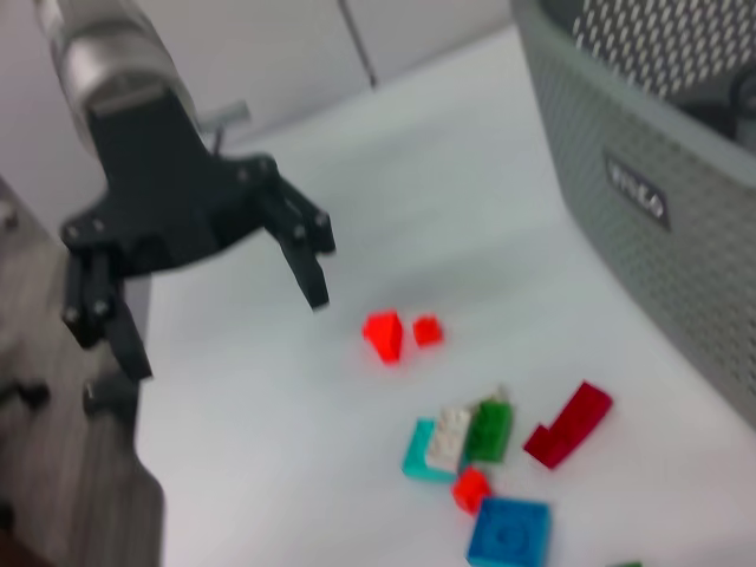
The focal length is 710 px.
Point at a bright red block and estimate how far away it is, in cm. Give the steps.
Location: (382, 330)
Endpoints: (382, 312), (382, 360)
Size in the image = 360 − 312 = 48 px
True size ≈ 3.0 cm
Distance = focal length × true size ÷ size in the image = 710 × 3.0 ÷ 48 = 44.4 cm
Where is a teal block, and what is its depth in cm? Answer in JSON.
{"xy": [416, 469], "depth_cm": 36.2}
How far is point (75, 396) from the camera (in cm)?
188.1
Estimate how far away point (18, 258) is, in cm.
263.8
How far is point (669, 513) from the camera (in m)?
0.31
